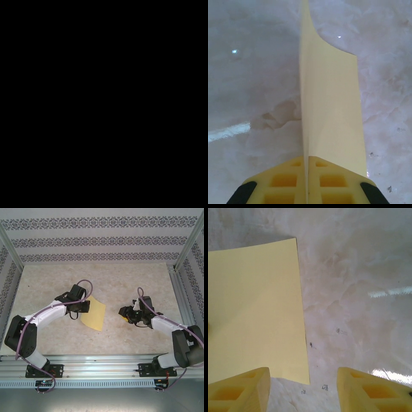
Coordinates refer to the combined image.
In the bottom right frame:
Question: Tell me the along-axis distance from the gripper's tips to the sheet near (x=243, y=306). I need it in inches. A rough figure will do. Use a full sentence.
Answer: Only counting the approach direction, the sheet near (x=243, y=306) is forward of the fingertip plane by 5 inches.

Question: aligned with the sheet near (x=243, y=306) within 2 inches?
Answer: No

